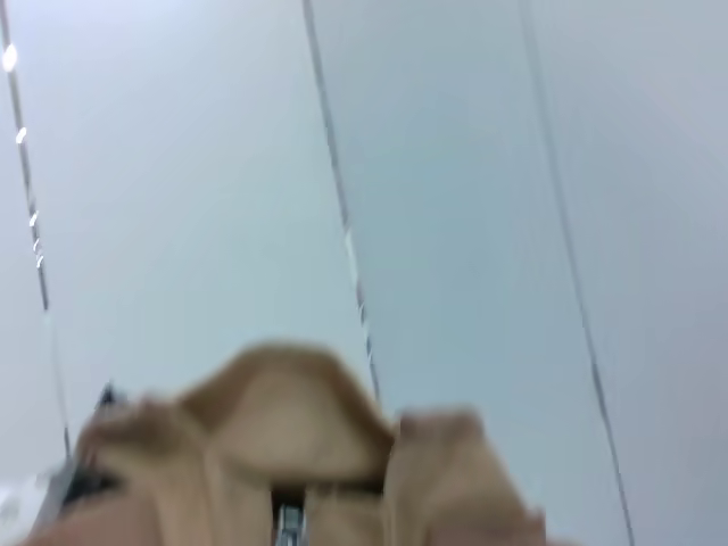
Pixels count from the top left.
From where the picture was taken, the point at <109, 347> is about 33 inches away.
The point at <203, 93> sits 37 inches from the camera.
The point at <590, 248> appears at a camera distance of 25 inches.
Judging by eye, the point at <323, 146> is 40 inches from the camera.
The point at <223, 105> has a depth from the camera of 38 inches.
Along the camera's viewing axis, the point at <398, 245> is 36 inches out.
